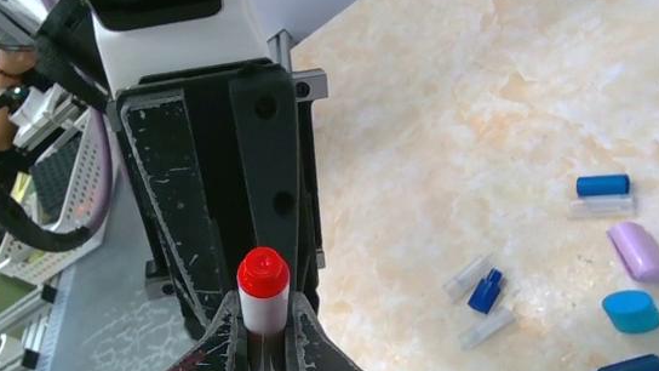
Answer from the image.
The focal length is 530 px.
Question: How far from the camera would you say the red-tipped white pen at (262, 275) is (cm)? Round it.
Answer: roughly 10 centimetres

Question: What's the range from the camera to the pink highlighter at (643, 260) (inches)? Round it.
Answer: roughly 13 inches

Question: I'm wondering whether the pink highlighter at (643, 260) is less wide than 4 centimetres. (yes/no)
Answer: yes

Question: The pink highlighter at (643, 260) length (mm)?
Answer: roughly 42 millimetres

